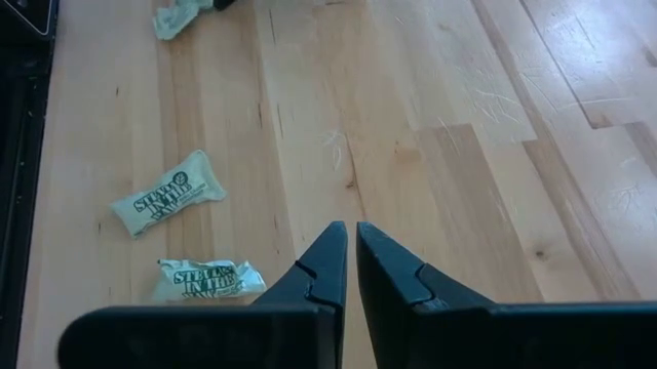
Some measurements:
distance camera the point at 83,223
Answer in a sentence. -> Relative to the camera, the point at 83,223 sits at a depth of 187 millimeters.
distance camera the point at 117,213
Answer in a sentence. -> Relative to the camera, the point at 117,213 sits at a depth of 183 millimeters.
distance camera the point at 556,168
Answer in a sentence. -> Relative to the camera, the point at 556,168 sits at a depth of 221 millimeters.
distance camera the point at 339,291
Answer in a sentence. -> Relative to the camera, the point at 339,291 sits at a depth of 64 millimeters.
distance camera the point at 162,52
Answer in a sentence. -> Relative to the camera, the point at 162,52 sits at a depth of 235 millimeters.
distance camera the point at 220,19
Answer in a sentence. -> Relative to the camera, the point at 220,19 sits at a depth of 250 millimeters.
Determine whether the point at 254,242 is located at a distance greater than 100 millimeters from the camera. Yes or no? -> Yes
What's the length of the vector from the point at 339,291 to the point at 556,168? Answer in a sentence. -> The actual distance between the point at 339,291 and the point at 556,168 is close to 220 millimeters.
